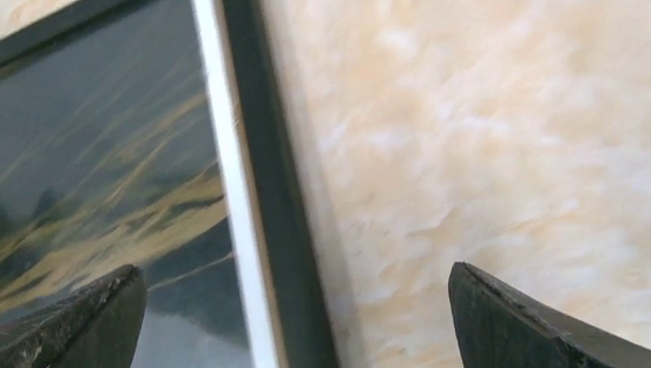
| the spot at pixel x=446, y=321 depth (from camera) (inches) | 9 |
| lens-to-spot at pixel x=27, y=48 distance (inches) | 14 |
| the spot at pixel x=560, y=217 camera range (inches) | 9 |
